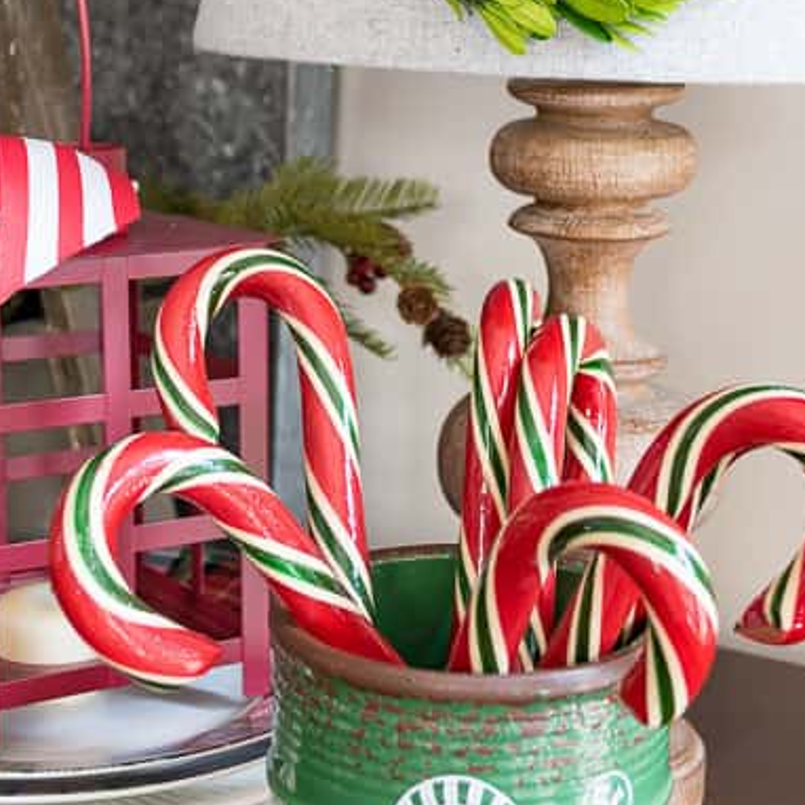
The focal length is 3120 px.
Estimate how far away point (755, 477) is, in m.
1.49
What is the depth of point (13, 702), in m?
1.22
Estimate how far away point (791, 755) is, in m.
1.31
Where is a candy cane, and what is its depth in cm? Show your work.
Location: (489, 437)
Opposite edges: (456, 669), (511, 281)
Apparent span = sqrt((511 - 456)^2 + (669 - 281)^2) = 392 px
Real span: about 13.6 cm
Distance from the camera = focal length * real span / apparent span = 3120 * 13.6 / 392 = 108.2 cm
